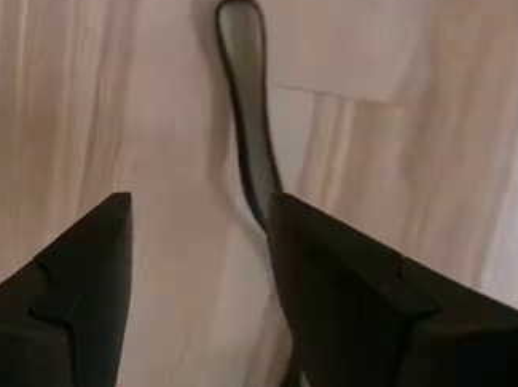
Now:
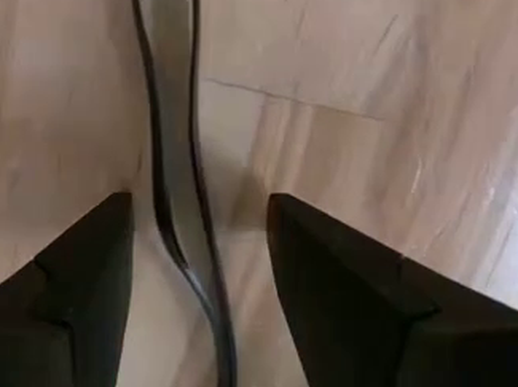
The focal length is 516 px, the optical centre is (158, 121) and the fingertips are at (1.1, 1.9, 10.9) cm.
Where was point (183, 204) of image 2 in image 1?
[263, 184]
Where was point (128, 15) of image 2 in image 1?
[213, 41]
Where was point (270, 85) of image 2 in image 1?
[319, 85]
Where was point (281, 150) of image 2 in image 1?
[332, 137]
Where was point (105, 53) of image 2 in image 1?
[198, 70]
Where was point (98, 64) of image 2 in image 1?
[193, 79]
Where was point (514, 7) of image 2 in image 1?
[499, 17]
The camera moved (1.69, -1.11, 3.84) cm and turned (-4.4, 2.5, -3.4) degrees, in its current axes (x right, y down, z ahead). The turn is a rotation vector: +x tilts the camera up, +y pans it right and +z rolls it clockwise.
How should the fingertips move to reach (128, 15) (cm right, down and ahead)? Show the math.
Same point in image 1: (213, 41)
Lens distortion: small
Corrected for the turn = (213, 41) rotated by (4.4, -2.5, 3.4) degrees = (197, 3)
Disparity in x = 197 - 128 = 69 px
Pixels from centre = 197 - 158 = 39 px
Depth = (focal length * move right - pixels from centre * move ahead) / disparity = (516 * 1.69 - 39 * 3.84) / 69 = (872.04 - 149.76) / 69 = 722.28 / 69 = 10.5 cm
Right of the camera = (x - centre x) * depth / focal length = (128 - 158) * 10.5 / 516 = -0.6 cm
Down from the camera = (y - centre y) * depth / focal length = (15 - 121) * 10.5 / 516 = -2.2 cm
From the fingertips = (right, down, depth) - fingertips = (-0.6, -2.2, 10.5) - (1.1, 1.9, 10.9) = (-1.7, -4.1, -0.4) cm
Is that point where the fingertips would close? no
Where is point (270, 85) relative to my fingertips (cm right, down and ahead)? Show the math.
Same point in image 1: (319, 85)
Lens distortion: small
Corrected for the turn = (319, 85) rotated by (4.4, -2.5, 3.4) degrees = (299, 55)
Disparity in y = 55 - 85 = -30 px
Pixels from centre = 55 - 121 = -66 px
Depth = (focal length * move down - pixels from centre * move ahead) / disparity = (516 * (-1.11) - (-66) * 3.84) / (-30) = (-572.76 - (-253.44)) / (-30) = -319.32 / (-30) = 10.6 cm
Right of the camera = (x - centre x) * depth / focal length = (270 - 158) * 10.6 / 516 = 2.3 cm
Down from the camera = (y - centre y) * depth / focal length = (85 - 121) * 10.6 / 516 = -0.7 cm
From the fingertips = (right, down, depth) - fingertips = (2.3, -0.7, 10.6) - (1.1, 1.9, 10.9) = (1.2, -2.6, -0.3) cm
Is that point where the fingertips would close? no
